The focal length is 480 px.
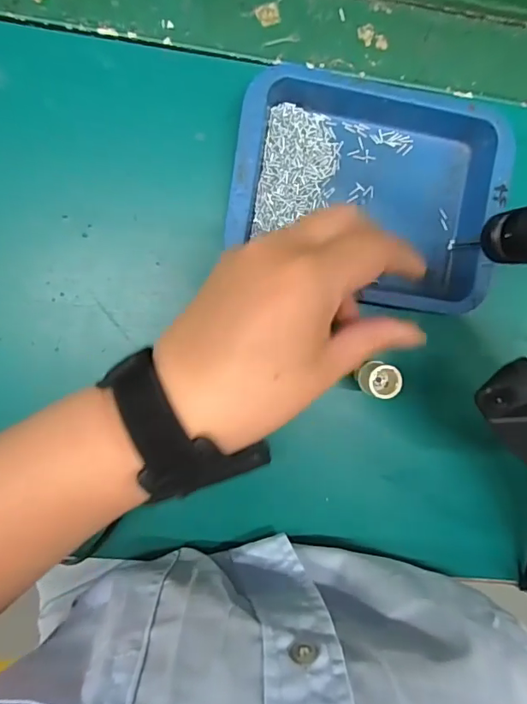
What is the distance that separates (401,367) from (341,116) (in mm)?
164

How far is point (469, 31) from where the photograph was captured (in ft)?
0.96

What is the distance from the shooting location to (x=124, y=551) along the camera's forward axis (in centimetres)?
29.6

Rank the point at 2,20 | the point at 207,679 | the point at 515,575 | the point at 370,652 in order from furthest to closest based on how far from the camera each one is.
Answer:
the point at 515,575
the point at 2,20
the point at 370,652
the point at 207,679

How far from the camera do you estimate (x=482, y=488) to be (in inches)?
12.69

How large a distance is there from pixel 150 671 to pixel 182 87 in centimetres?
29.2

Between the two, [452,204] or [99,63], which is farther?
[452,204]

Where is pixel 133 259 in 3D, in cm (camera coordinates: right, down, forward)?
(-7.7, -5.5, 28.2)

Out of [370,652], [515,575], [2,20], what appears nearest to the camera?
[370,652]

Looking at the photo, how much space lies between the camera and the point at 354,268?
0.19 meters

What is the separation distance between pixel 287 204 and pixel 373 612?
0.22 meters

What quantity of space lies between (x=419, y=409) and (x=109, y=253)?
0.22m

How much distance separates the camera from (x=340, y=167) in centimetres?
28.6

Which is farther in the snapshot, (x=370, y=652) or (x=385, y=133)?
(x=385, y=133)

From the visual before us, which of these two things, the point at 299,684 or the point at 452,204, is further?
the point at 452,204

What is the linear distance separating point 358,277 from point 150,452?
10.8 centimetres

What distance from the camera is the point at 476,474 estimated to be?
1.058 feet

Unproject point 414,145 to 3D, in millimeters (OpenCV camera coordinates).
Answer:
(92, -126, 292)

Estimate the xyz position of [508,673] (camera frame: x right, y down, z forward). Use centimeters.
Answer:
(10.1, 13.3, 19.9)

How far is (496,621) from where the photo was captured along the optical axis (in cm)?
24.6

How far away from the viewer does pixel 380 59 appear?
0.29 metres

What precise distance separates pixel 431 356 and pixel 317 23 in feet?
0.71

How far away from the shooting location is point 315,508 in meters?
0.32
